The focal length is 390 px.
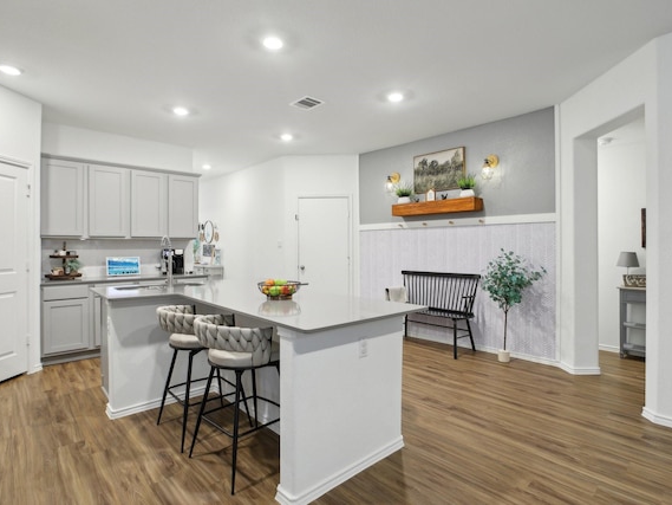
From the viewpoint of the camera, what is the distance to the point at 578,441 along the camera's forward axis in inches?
99.0

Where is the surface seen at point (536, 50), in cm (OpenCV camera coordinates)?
(153, -154, 295)

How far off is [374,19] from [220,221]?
6132mm

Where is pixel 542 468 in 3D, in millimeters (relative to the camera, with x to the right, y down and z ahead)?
(1180, 1233, 2213)

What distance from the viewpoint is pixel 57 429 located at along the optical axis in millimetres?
2762

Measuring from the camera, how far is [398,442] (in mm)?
2450

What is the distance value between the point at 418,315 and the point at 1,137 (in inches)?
193

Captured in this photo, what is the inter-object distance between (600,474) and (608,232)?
3.78 m

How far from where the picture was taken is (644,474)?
7.03ft

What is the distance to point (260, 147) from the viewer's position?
579cm

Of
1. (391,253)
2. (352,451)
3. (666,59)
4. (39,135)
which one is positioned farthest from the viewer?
(391,253)

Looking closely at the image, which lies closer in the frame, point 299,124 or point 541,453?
point 541,453

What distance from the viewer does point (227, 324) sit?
2.65 m

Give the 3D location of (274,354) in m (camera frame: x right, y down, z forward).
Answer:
(-0.36, 0.59, 2.28)

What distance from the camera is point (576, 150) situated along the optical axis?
12.5ft

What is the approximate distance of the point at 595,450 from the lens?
2411 mm

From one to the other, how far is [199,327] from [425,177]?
392 cm

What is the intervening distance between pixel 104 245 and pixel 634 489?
573 cm

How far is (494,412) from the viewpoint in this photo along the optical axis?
298cm

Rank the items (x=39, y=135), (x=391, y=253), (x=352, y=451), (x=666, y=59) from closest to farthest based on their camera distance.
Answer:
(x=352, y=451)
(x=666, y=59)
(x=39, y=135)
(x=391, y=253)

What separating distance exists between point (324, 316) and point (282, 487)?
871 millimetres

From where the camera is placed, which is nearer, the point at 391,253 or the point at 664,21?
the point at 664,21
